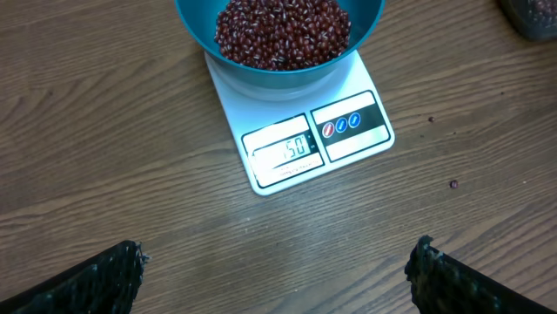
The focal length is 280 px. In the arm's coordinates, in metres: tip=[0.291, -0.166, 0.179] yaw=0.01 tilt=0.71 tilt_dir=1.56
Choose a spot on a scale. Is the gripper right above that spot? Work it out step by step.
Scale: pixel (308, 129)
Where the gripper would land: (274, 240)
Gap right in the picture ≈ 0.033 m
Gap up in the picture ≈ 0.107 m
Picture right, in the arm's axes = (cos(yaw), sin(yaw)) = (cos(0.01), sin(0.01)) = (1.000, 0.010)
Picture up, in the arm's axes = (-sin(yaw), cos(yaw)) = (-0.010, 1.000)
Move = gap right · picture right + gap up · picture up = 0.033 · (1.000, 0.010) + 0.107 · (-0.010, 1.000) = (0.032, 0.107) m
New position = tip + move = (0.291, -0.166) + (0.032, 0.107) = (0.323, -0.059) m
Distance to move = √(0.032² + 0.107²) = 0.112 m
Lined up (within 0.02 m)? 0.112 ≥ 0.02, so no
